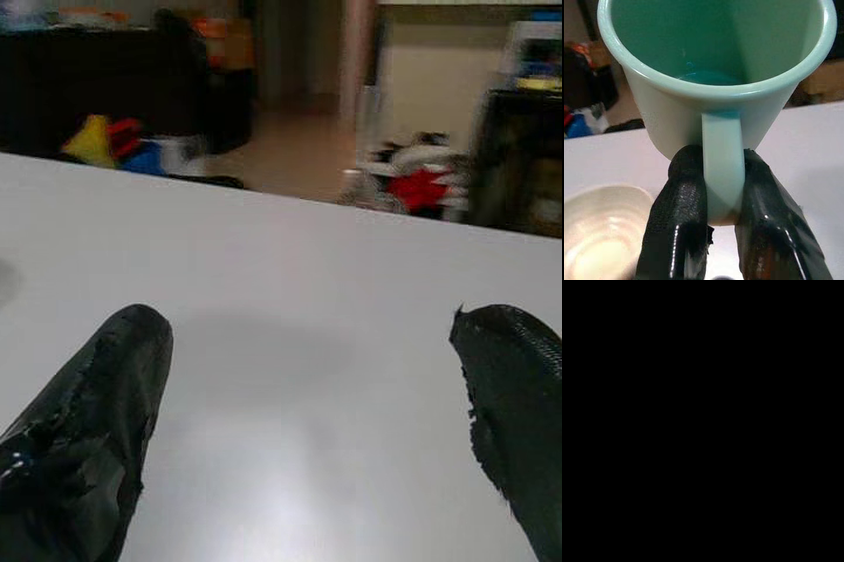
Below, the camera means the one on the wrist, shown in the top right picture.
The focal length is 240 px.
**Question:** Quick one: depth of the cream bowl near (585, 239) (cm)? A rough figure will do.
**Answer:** around 31 centimeters

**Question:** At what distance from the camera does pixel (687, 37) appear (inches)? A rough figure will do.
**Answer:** around 6 inches

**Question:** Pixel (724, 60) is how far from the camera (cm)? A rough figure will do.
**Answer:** around 15 centimeters

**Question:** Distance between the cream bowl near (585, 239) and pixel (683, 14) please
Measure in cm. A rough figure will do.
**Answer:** around 31 centimeters

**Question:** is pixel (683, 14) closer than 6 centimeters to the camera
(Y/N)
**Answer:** N

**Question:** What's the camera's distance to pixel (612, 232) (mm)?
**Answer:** around 308 millimeters

